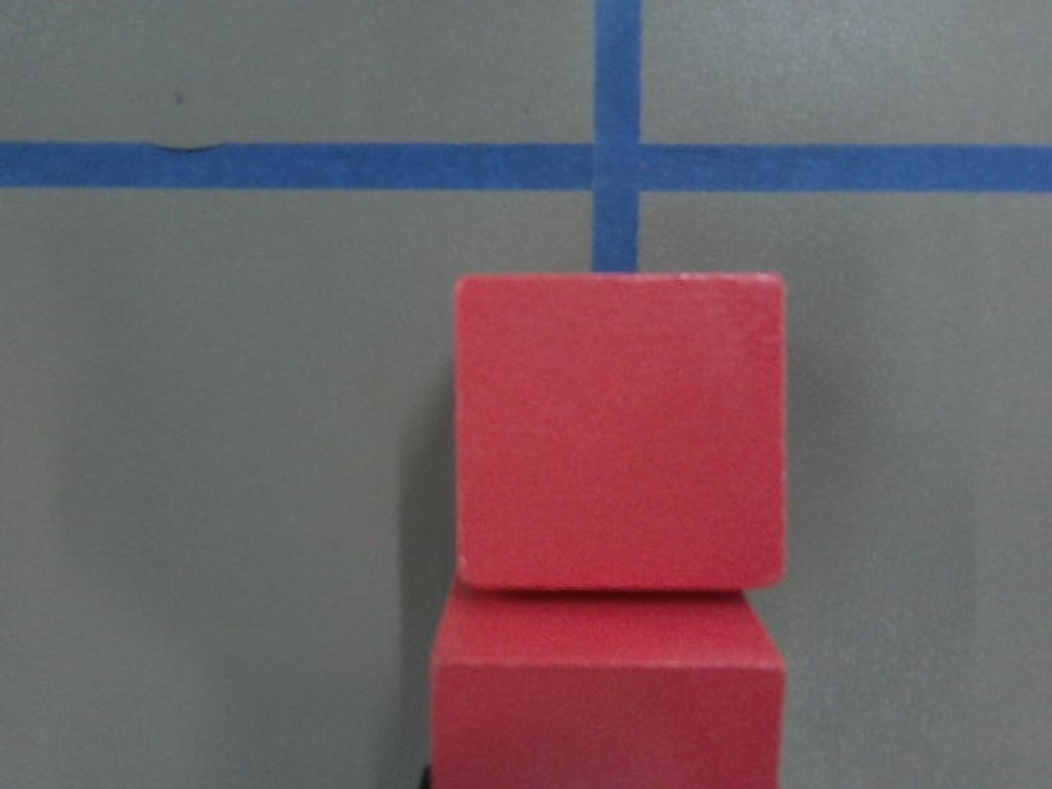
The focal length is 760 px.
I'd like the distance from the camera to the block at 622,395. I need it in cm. 11.9
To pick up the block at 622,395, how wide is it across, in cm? 5.1
